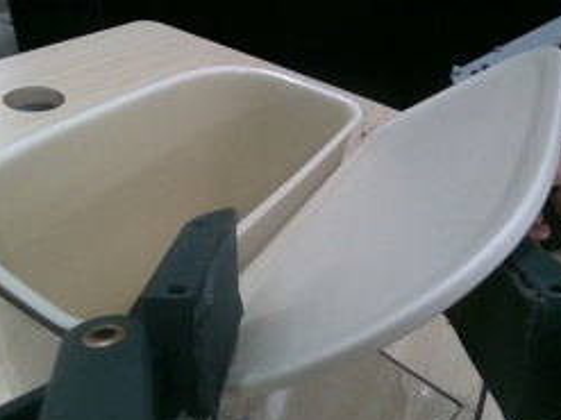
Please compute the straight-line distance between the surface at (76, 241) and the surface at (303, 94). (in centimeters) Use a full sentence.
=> The distance from the surface at (76, 241) to the surface at (303, 94) is 11 cm.
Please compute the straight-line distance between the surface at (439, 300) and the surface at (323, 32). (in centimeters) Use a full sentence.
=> The distance from the surface at (439, 300) to the surface at (323, 32) is 96 cm.
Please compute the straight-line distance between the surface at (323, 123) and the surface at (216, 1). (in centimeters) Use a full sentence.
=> The distance from the surface at (323, 123) to the surface at (216, 1) is 98 cm.
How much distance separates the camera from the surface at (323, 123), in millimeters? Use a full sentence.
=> The estimated depth of the surface at (323, 123) from the camera is 223 mm.
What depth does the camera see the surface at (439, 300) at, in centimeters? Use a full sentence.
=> Measured from the camera, the surface at (439, 300) is 8 cm away.
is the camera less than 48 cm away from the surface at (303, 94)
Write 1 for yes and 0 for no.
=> 1
